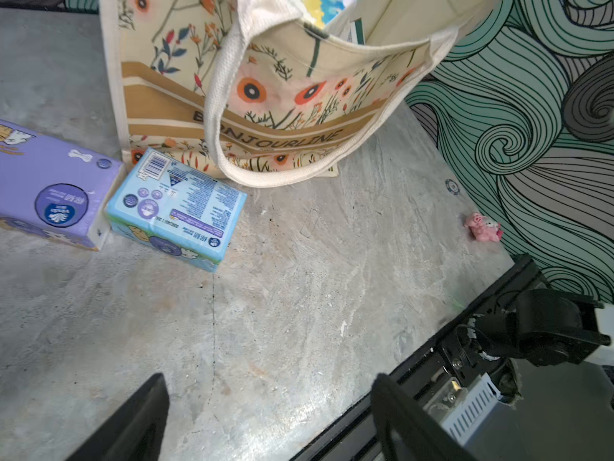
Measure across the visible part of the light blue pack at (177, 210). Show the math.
True span ≈ 13.6 cm
Endpoints: (122, 184), (231, 236)
Span in pixels = √((231 - 122)² + (236 - 184)²) = 121 px
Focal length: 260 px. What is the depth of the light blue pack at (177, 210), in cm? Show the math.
Distance = focal length × true span / span in pixels = 260 × 13.6 / 121 = 29.2 cm
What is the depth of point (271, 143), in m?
0.322
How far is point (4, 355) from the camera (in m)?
0.255
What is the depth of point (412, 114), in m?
0.677
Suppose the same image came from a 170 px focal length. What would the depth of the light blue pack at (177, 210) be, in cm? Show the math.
Distance = focal length × true span / span in pixels = 170 × 13.6 / 121 = 19.1 cm
